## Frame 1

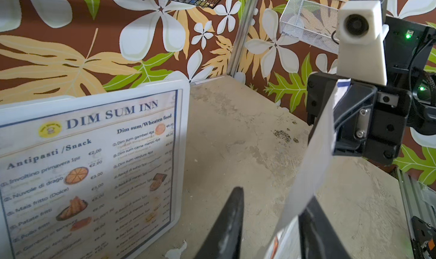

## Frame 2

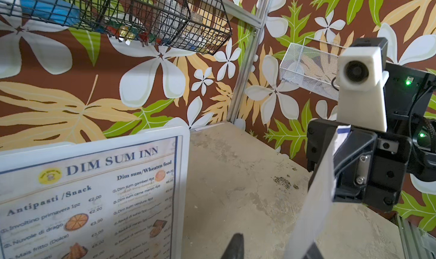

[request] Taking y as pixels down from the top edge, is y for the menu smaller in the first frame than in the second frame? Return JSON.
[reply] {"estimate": "yes"}
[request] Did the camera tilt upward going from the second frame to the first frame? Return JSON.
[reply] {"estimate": "no"}
